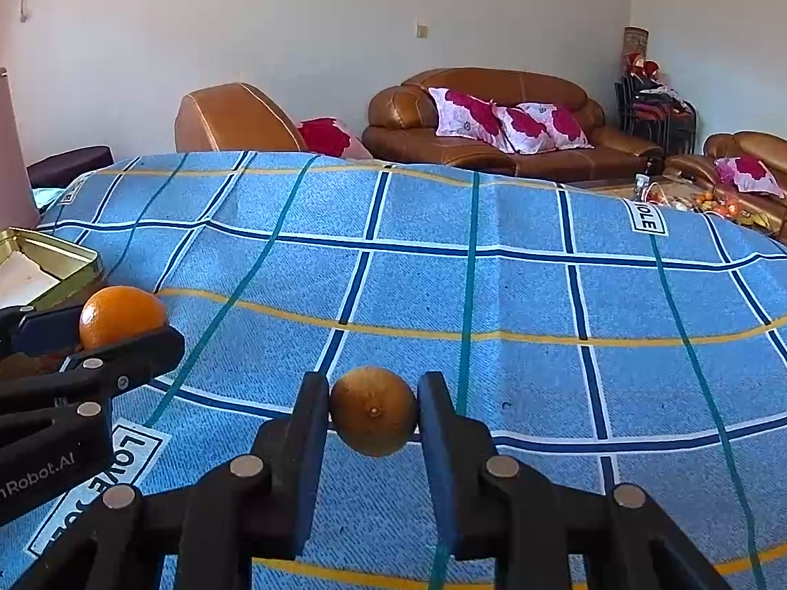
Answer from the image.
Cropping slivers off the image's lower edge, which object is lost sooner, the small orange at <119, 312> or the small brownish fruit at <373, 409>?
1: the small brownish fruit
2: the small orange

1

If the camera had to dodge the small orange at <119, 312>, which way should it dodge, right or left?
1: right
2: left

1

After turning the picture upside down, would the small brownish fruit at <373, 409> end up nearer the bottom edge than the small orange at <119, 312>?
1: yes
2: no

2

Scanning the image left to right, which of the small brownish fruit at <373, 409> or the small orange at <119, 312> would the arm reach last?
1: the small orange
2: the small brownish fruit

2

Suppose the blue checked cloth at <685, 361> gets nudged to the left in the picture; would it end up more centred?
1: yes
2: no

1

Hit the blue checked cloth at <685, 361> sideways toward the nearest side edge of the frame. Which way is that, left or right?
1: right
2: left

1

